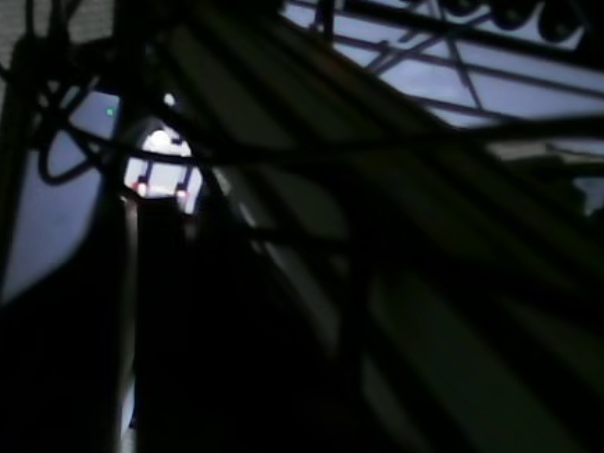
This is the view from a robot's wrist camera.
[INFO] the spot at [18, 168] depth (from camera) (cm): 53.9
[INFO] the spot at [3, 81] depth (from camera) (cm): 54.2
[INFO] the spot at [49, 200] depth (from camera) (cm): 52.2
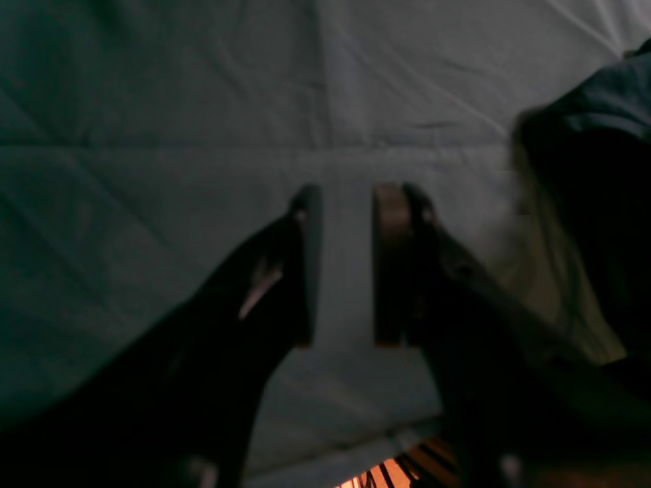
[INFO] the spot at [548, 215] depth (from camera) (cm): 26.1
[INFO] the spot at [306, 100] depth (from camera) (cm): 22.8
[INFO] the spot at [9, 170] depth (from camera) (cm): 18.7
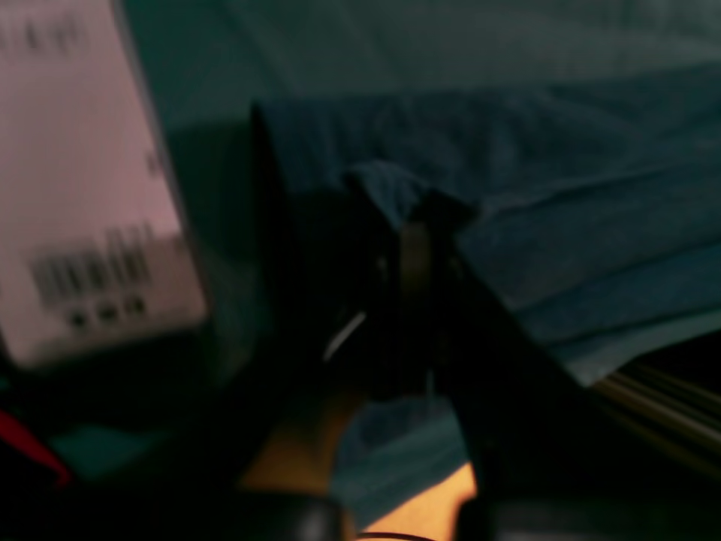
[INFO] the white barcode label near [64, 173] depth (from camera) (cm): 10.7
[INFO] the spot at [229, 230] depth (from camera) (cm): 13.8
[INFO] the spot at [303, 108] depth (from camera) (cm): 13.6
